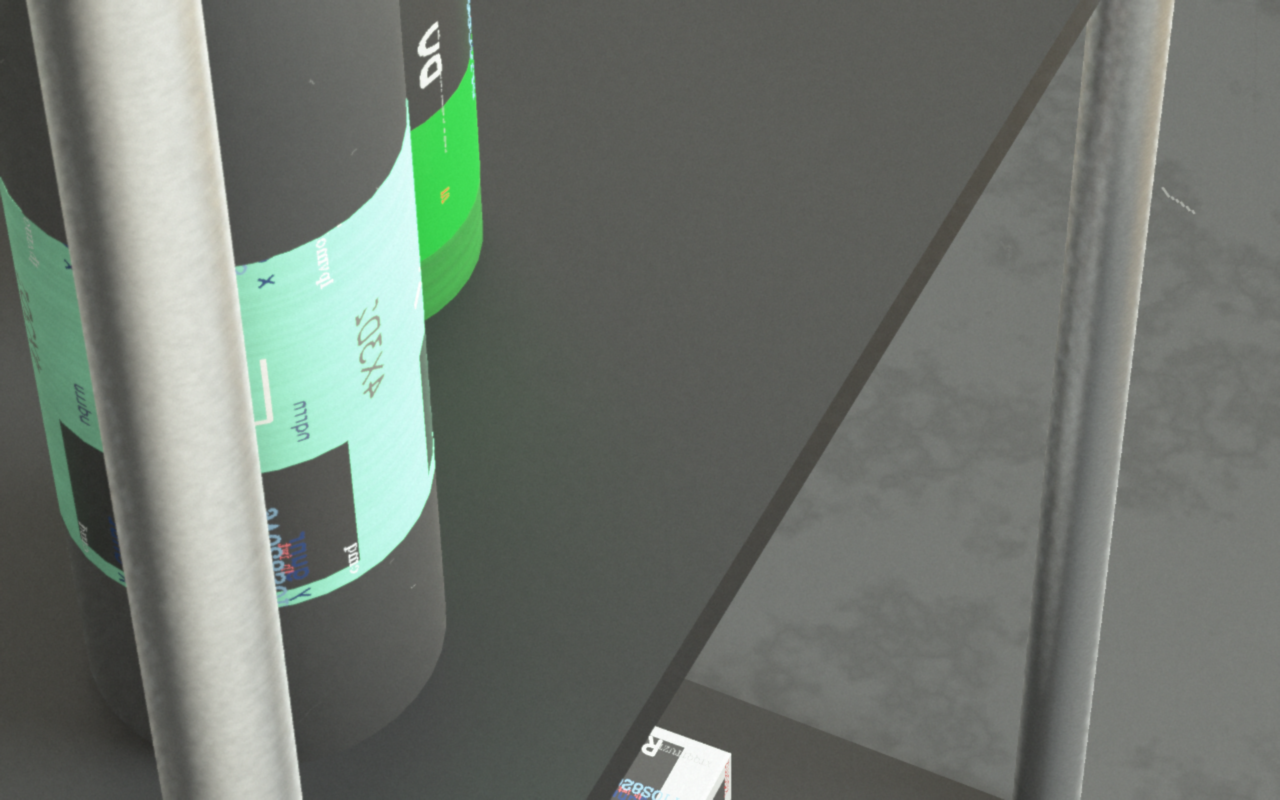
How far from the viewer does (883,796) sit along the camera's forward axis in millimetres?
1005

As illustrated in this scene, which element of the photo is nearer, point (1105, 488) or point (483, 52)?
point (483, 52)

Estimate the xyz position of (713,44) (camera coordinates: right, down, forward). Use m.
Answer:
(0.014, -0.068, 0.749)

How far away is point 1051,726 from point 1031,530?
0.414ft

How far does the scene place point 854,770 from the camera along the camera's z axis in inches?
39.78

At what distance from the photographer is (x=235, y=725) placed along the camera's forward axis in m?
0.467

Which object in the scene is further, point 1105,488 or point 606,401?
point 1105,488

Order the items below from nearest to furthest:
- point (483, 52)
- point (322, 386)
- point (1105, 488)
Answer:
1. point (322, 386)
2. point (483, 52)
3. point (1105, 488)

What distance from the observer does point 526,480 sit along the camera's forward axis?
675mm

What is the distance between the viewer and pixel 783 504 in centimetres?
67.9

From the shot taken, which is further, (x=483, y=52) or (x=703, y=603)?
(x=483, y=52)

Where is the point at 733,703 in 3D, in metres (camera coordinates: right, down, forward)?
(0.024, 0.079, 1.026)

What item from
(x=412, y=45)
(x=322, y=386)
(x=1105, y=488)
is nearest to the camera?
(x=322, y=386)

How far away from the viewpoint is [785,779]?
1.009 metres

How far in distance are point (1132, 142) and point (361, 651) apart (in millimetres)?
258

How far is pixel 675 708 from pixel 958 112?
32.3 centimetres

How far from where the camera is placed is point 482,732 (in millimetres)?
638

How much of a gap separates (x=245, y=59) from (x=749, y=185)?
0.208 m

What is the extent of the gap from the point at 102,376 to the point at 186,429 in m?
0.011

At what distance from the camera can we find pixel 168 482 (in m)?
0.433

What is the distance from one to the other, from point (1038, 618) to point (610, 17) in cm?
24.1

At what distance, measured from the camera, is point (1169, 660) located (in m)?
1.047

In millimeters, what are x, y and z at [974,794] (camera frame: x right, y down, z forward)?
(86, 101, 1005)
